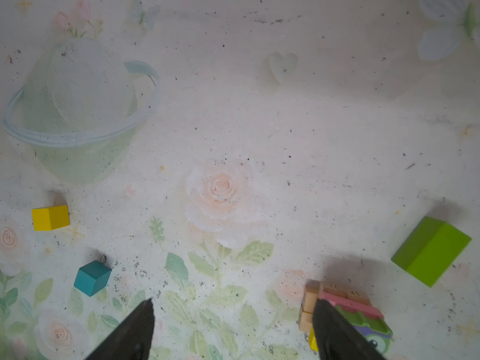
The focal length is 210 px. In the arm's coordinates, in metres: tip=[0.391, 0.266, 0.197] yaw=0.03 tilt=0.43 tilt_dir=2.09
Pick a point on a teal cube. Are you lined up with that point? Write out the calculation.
Teal cube: at (92, 277)
Going straight down, the gripper lands at: (260, 221)
Gap right in the image: about -0.232 m
Gap up in the image: about -0.077 m
Image right, in the arm's axes = (cos(yaw), sin(yaw)) = (cos(0.03), sin(0.03)) = (1.000, 0.030)
Image up, in the arm's axes = (-sin(yaw), cos(yaw)) = (-0.030, 1.000)
Move = gap right * image right + gap up * image up = -0.232 * (1.000, 0.030) + (-0.077) * (-0.030, 1.000) = (-0.230, -0.084) m
New position = tip + move = (0.391, 0.266) + (-0.230, -0.084) = (0.161, 0.182) m
Length of the move = sqrt((-0.230)^2 + (-0.084)^2) = 0.245 m
Lined up (within 0.02 m)? 0.245 >= 0.02, so no
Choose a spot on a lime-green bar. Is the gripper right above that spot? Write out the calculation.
Lime-green bar: at (430, 251)
Going straight down, the gripper lands at: (260, 221)
Gap right in the image: about 0.176 m
Gap up in the image: about -0.015 m
Image right, in the arm's axes = (cos(yaw), sin(yaw)) = (cos(0.03), sin(0.03)) = (1.000, 0.030)
Image up, in the arm's axes = (-sin(yaw), cos(yaw)) = (-0.030, 1.000)
Move = gap right * image right + gap up * image up = 0.176 * (1.000, 0.030) + (-0.015) * (-0.030, 1.000) = (0.176, -0.010) m
New position = tip + move = (0.391, 0.266) + (0.176, -0.010) = (0.567, 0.256) m
Length of the move = sqrt(0.176^2 + (-0.010)^2) = 0.176 m
Lined up (within 0.02 m)? 0.176 >= 0.02, so no
